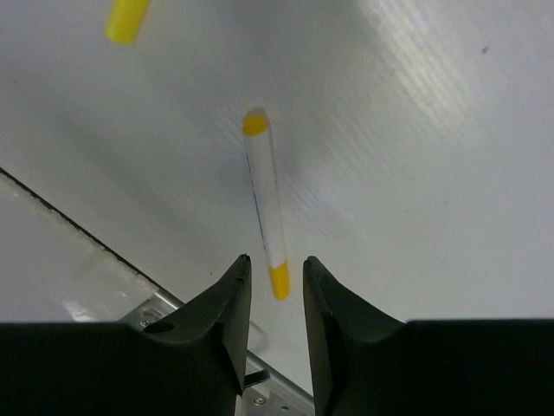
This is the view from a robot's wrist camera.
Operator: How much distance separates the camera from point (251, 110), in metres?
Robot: It's 0.168 metres away.
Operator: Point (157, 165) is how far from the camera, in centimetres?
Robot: The camera is 19.0 centimetres from point (157, 165).
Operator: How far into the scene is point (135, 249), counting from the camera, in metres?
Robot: Roughly 0.227 metres from the viewpoint.
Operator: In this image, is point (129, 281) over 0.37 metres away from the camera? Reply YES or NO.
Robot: NO
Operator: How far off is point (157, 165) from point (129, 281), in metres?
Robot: Looks like 0.098 metres.
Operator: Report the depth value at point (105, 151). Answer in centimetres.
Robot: I'd estimate 18.8 centimetres.
